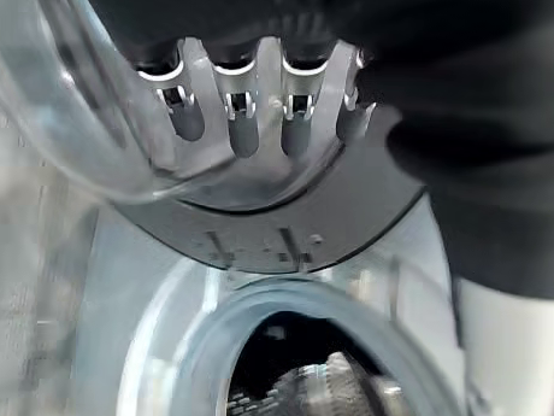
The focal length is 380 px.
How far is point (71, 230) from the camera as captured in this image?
56.8 centimetres

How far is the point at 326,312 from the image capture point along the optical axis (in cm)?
33.1

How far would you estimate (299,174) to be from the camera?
27.2 centimetres

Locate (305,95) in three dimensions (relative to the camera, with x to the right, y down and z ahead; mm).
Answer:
(11, -44, 147)

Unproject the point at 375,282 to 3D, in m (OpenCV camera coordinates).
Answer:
(0.081, 0.062, 0.311)

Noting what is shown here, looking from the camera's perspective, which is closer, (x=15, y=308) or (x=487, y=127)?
(x=487, y=127)

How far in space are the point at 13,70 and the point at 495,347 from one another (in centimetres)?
28.4

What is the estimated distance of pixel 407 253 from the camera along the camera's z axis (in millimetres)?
298

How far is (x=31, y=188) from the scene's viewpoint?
530 mm

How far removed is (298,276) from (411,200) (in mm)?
131

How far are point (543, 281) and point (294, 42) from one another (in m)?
0.08

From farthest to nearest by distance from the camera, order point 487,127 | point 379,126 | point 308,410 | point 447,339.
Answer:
point 308,410 → point 447,339 → point 379,126 → point 487,127

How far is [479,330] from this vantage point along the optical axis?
0.08 metres

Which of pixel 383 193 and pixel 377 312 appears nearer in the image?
pixel 383 193

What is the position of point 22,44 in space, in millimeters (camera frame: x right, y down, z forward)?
(-159, -103, 236)

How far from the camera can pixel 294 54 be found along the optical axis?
0.12m

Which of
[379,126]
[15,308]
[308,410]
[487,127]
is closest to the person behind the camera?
[487,127]

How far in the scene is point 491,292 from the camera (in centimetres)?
7.1

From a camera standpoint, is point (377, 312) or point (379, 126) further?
point (377, 312)

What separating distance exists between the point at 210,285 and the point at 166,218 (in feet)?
0.32

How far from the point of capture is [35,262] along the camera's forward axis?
53.1 centimetres

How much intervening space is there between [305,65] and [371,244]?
0.17 metres
